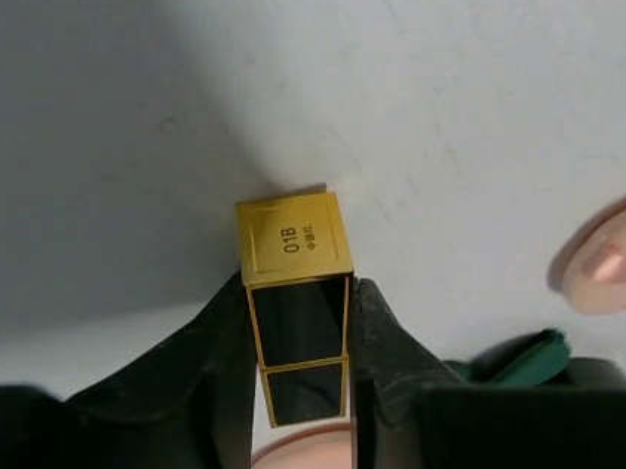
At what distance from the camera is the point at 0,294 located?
0.129m

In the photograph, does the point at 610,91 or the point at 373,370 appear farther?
the point at 610,91

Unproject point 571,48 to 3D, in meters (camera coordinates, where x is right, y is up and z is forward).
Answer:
(0.056, 0.040, 0.123)

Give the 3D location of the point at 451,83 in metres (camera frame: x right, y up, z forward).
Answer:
(0.029, 0.032, 0.121)

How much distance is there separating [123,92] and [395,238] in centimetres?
8.3

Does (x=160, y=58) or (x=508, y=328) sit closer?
(x=160, y=58)

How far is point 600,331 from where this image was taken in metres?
0.257

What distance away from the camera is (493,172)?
0.148m

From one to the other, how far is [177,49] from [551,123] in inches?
3.61

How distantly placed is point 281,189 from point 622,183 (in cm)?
10.7

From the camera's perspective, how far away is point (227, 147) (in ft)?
0.383

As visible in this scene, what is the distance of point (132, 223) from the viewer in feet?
0.409

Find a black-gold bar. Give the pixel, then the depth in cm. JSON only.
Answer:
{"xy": [294, 244], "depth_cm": 12.5}

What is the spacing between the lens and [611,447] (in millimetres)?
32

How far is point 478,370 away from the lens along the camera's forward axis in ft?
0.809

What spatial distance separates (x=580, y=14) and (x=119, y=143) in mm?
96

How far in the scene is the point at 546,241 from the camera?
18.2cm

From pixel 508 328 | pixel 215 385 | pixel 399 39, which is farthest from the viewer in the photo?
pixel 508 328
